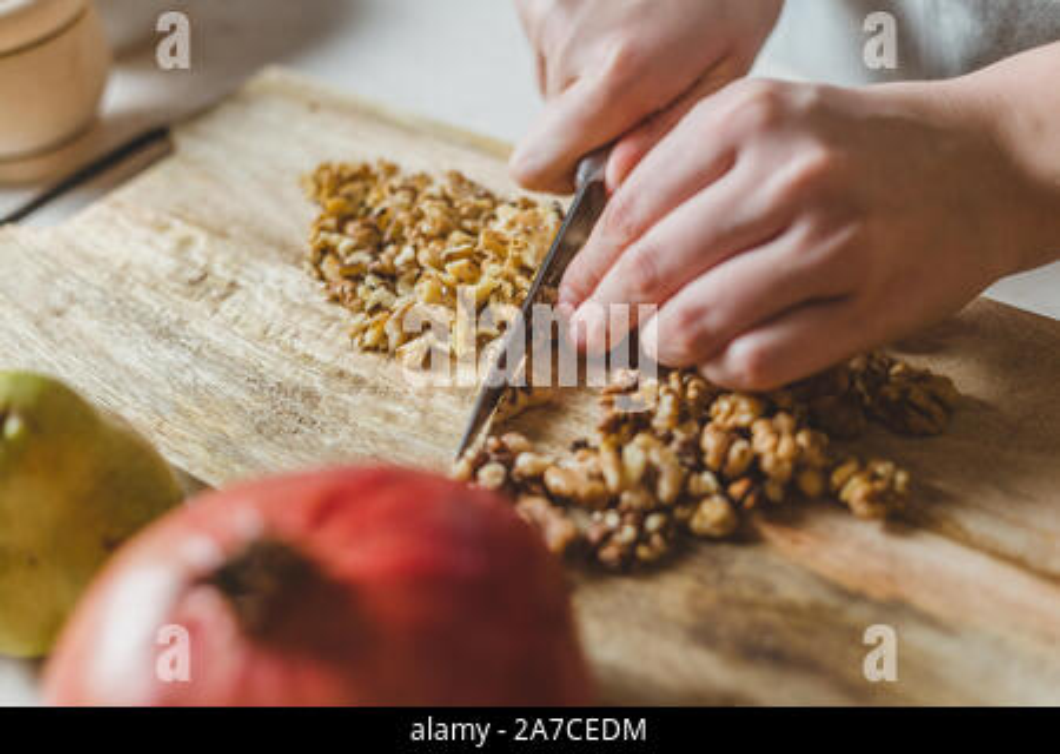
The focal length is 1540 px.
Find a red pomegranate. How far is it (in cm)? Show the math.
Location: (328, 604)
Edges: (74, 618), (564, 590)
Apparent span = sqrt((564 - 74)^2 + (618 - 590)^2) = 491 px
Physical span: about 9.6 cm
Depth = focal length * physical span / apparent span = 1540 * 9.6 / 491 = 30.1 cm
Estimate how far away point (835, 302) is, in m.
0.380
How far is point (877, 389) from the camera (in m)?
0.401
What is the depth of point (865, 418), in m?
0.401
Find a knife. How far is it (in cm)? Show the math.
Location: (542, 286)
Edges: (458, 458), (608, 151)
Apparent span = sqrt((608 - 458)^2 + (458 - 151)^2) = 342 px
Physical span: about 9.3 cm
Depth = focal length * physical span / apparent span = 1540 * 9.3 / 342 = 41.9 cm
